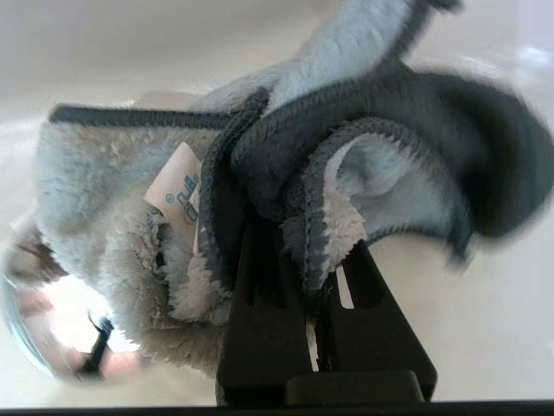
Which of the two, the surface at (539, 277) or the surface at (232, 66), is further from the camera?
Answer: the surface at (232, 66)
Report the depth value at the surface at (456, 275). Give it in inches.
Answer: about 5.3 inches
what depth is the surface at (539, 270) at
Give it in inches.
Answer: about 5.2 inches
Give me the depth of the surface at (455, 281). Give it in inches.
Answer: about 5.3 inches
Depth estimate for the surface at (186, 211), please. Give it in inches.
Answer: about 4.8 inches
